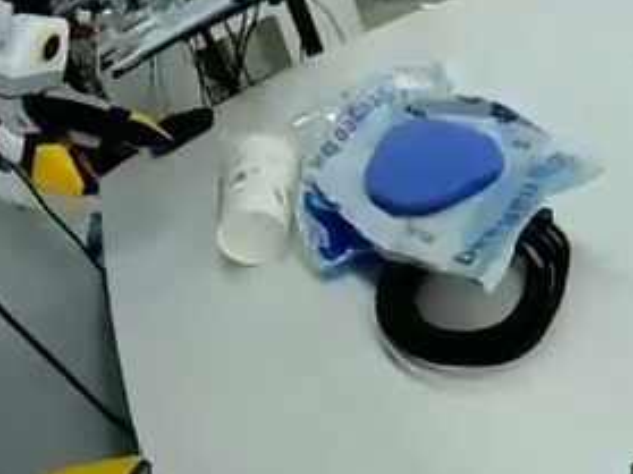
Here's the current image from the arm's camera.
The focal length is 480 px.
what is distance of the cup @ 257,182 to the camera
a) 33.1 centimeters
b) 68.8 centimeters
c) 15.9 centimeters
a
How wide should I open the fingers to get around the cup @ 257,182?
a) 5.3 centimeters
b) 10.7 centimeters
a
